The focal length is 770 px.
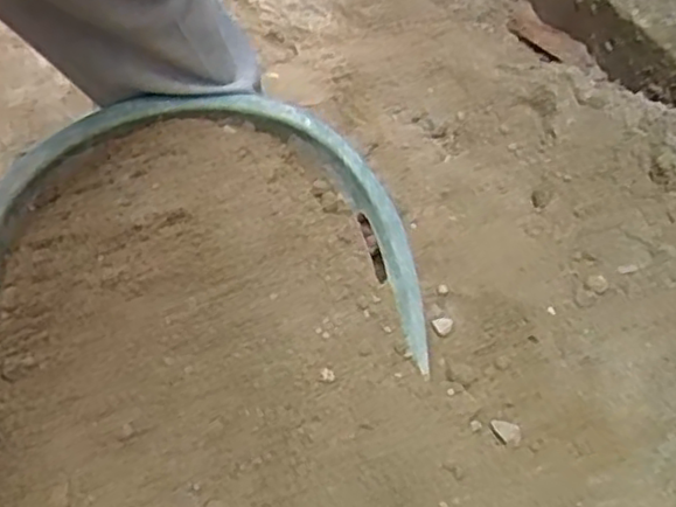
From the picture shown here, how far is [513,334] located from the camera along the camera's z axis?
84.1cm

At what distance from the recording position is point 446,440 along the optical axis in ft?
2.404

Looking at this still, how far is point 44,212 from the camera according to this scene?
0.742 m

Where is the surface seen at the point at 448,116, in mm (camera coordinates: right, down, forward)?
(150, -186, 1045)

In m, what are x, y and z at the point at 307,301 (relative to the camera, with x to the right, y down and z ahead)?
(-0.030, 0.048, 0.756)

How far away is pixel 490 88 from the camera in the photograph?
1.056m

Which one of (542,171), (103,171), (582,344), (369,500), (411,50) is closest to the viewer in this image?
(369,500)

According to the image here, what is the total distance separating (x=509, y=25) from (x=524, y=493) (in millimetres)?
671

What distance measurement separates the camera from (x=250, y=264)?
0.729m

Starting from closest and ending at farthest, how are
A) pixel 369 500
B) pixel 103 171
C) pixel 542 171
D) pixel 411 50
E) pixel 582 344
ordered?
1. pixel 369 500
2. pixel 103 171
3. pixel 582 344
4. pixel 542 171
5. pixel 411 50

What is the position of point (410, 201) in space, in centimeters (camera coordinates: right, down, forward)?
(8.9, -6.4, 94.5)

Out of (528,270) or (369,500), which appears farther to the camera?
(528,270)

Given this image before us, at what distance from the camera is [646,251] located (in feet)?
2.891

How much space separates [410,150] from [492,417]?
1.231ft

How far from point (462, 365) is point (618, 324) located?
0.181m

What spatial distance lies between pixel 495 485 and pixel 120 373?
35.9 centimetres

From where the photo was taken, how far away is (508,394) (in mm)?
794

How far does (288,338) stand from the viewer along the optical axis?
718mm

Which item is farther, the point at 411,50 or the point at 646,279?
the point at 411,50

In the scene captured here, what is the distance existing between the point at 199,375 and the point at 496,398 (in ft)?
0.993

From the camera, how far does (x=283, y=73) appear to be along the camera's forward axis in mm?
1066

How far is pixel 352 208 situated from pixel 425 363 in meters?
0.182
